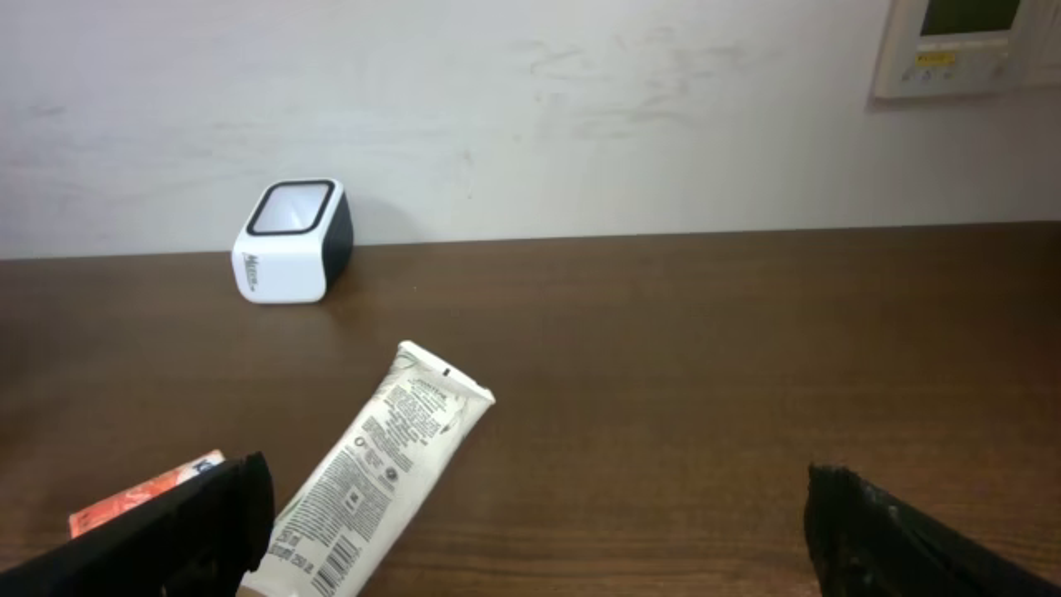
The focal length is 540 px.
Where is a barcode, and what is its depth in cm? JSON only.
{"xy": [343, 554], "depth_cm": 24.4}
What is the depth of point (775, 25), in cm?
52.0
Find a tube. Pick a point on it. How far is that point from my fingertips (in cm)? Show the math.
Where the fingertips would meet: pixel (524, 494), depth ≈ 9.5 cm
Tube: pixel (352, 508), depth ≈ 25.9 cm
Forward = object depth - fingertip depth = 25.9 - 9.5 = 16.4 cm
Right of the fingertips ≈ -8.4 cm
Down from the fingertips ≈ 6.7 cm
Distance = √(forward² + right² + down²) = √(16.4² + (-8.4)² + 6.7²) = 19.6 cm
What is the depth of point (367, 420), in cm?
29.4
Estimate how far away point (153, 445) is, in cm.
36.1
